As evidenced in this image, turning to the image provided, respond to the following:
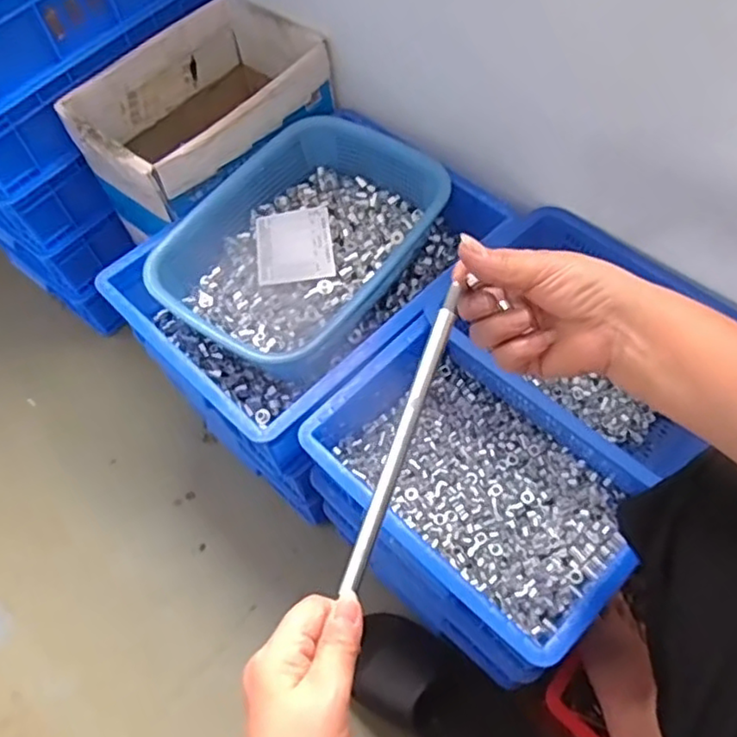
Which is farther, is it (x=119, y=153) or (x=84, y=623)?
(x=84, y=623)

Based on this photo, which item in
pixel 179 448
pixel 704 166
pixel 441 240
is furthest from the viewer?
pixel 179 448

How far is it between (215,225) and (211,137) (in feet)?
0.357

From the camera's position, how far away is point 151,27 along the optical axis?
0.857 meters

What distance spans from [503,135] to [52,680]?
34.90 inches

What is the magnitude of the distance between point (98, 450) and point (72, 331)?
0.240 m

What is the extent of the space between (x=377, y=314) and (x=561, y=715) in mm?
467

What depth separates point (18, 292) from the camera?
1136 millimetres

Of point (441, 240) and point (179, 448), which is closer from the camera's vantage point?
point (441, 240)

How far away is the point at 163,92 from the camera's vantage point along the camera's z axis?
0.893 metres

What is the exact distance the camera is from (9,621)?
0.866 meters

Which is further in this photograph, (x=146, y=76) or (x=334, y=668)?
(x=146, y=76)

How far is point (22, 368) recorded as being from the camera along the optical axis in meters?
1.067

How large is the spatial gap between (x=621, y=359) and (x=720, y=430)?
2.61 inches

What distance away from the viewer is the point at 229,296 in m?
0.768

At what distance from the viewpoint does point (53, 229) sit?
35.54 inches

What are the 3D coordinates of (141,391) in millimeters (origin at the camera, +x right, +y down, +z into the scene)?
(-358, 36, 1024)

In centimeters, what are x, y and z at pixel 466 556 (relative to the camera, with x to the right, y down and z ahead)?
(9.7, 18.4, 63.5)

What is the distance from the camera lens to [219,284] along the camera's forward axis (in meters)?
0.784

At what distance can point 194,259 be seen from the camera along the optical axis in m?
0.792

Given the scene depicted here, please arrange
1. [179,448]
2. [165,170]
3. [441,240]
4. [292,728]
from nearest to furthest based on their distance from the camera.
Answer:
[292,728] < [165,170] < [441,240] < [179,448]

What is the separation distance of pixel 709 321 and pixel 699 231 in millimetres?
376

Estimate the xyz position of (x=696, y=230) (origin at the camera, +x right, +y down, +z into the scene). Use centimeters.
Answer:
(35.5, -15.0, 69.3)
